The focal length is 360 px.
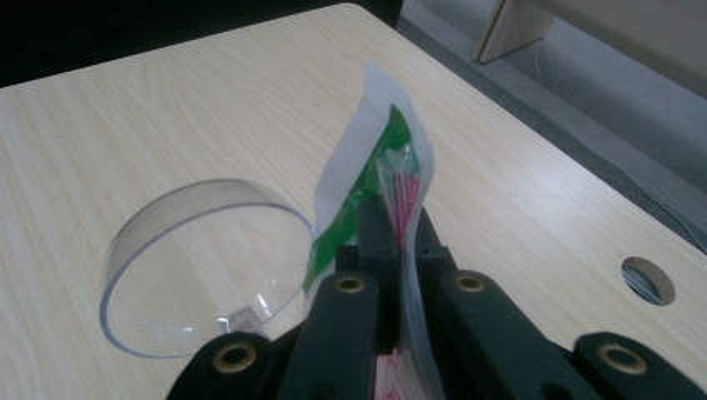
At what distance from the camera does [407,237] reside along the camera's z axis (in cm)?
8.7

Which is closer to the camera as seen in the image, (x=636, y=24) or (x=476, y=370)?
(x=476, y=370)

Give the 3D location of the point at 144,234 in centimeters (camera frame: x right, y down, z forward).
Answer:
(-6.2, 1.0, 10.8)

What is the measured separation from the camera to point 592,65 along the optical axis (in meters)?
1.785

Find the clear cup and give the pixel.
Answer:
(205,260)

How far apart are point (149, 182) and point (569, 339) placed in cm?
38.6

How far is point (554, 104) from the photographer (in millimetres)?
1560

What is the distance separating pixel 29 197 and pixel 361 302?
36.5cm

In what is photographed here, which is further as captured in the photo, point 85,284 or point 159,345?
point 85,284

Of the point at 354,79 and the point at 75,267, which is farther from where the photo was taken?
the point at 354,79

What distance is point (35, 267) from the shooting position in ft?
0.893

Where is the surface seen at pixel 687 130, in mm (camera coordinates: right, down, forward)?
(1461, -302, 1571)

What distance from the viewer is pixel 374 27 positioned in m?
0.535

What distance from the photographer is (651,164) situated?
1.418m

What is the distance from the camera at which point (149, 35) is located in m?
0.584

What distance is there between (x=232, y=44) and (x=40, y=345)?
37.7cm

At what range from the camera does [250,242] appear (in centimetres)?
30.6

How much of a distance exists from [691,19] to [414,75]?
120.5 centimetres
